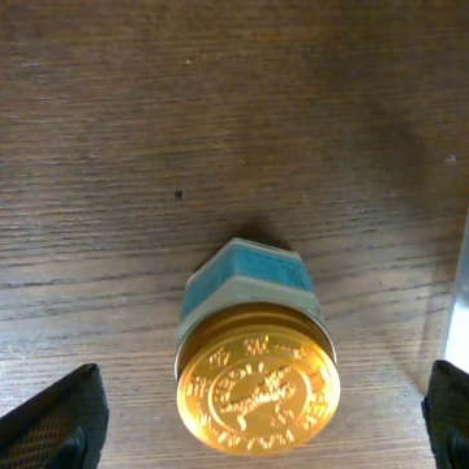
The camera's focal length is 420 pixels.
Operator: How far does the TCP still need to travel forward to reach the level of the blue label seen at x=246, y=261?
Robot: approx. 3.5 centimetres
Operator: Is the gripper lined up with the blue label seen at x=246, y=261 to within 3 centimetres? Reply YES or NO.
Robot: YES
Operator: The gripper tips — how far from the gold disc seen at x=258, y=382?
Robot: approx. 0.2 centimetres
